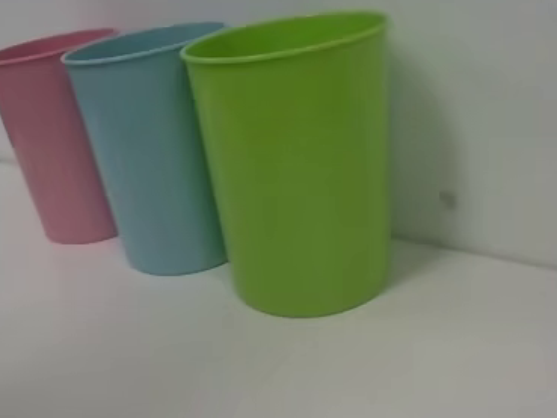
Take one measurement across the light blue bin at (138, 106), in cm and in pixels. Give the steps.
Real size ≈ 26.0 cm
Edge pixels: (142, 33), (145, 273)
Apparent size = √((145 − 142)² + (273 − 33)²) = 240 px
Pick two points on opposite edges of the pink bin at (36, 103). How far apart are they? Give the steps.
Real size ≈ 25.2 cm
Edge pixels: (48, 36), (48, 236)
Apparent size = 236 − 36 = 200 px
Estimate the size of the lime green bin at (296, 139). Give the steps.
Real size ≈ 26.5 cm
Edge pixels: (281, 19), (320, 314)
Apparent size = √((320 − 281)² + (314 − 19)²) = 298 px
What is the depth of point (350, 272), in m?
0.504
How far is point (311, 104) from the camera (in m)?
0.421
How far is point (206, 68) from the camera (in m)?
0.431
